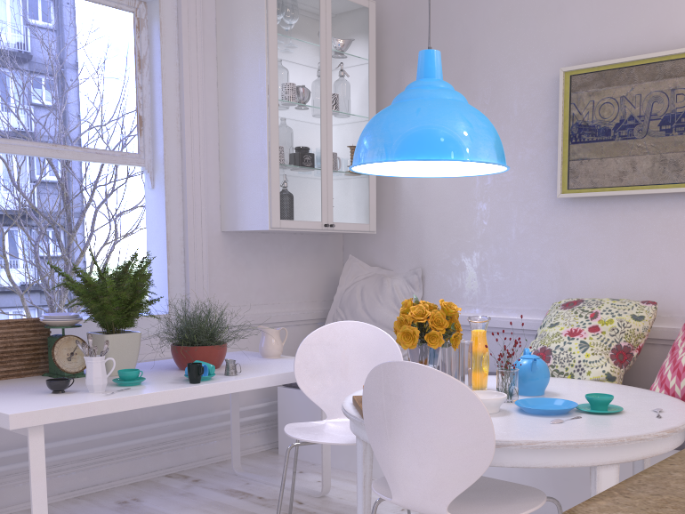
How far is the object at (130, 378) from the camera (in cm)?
299.4
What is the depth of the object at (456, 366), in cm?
274.8
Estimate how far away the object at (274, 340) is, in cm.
379.9
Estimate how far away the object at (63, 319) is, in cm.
317.9
